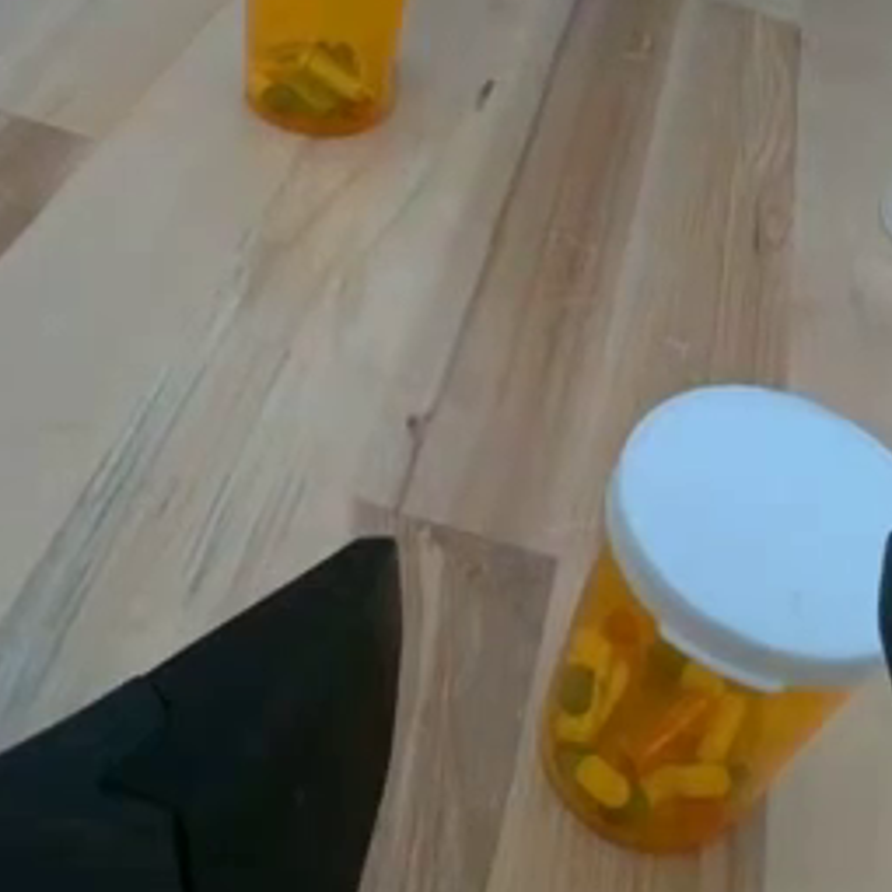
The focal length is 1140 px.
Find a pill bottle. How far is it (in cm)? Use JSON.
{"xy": [725, 645], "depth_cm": 14.2}
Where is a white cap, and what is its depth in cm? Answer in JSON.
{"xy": [764, 494], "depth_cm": 15.6}
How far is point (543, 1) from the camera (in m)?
0.382
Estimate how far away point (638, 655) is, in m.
0.155
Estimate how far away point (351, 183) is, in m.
0.292
